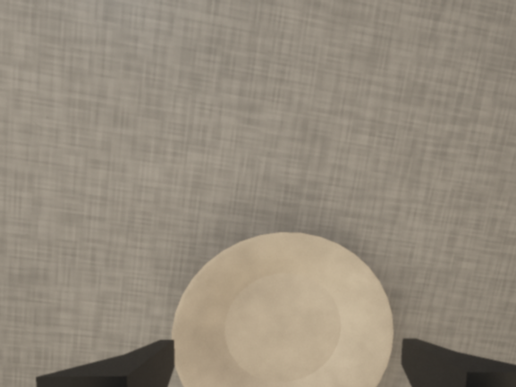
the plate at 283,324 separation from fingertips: 10.9 centimeters.
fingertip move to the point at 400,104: 8.8 centimeters right, 13.1 centimeters up, 10.4 centimeters forward.
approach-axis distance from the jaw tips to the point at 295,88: 10.1 centimeters.
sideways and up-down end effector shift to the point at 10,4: 17.6 centimeters left, 18.8 centimeters up.
